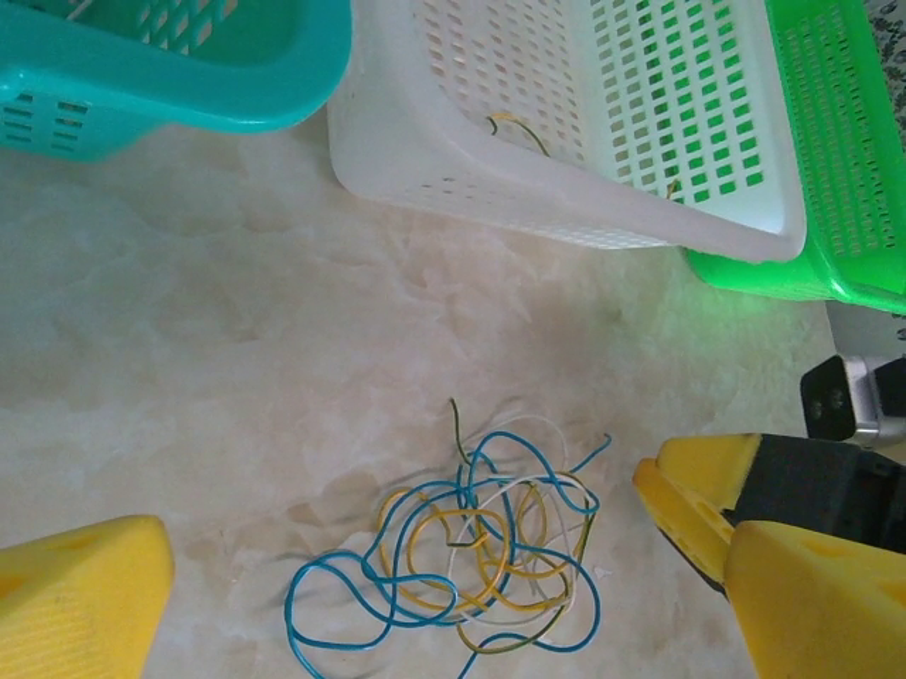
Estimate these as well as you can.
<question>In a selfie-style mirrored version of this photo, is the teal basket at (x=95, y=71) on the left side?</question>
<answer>No.</answer>
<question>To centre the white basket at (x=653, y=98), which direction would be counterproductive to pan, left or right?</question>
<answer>Left.</answer>
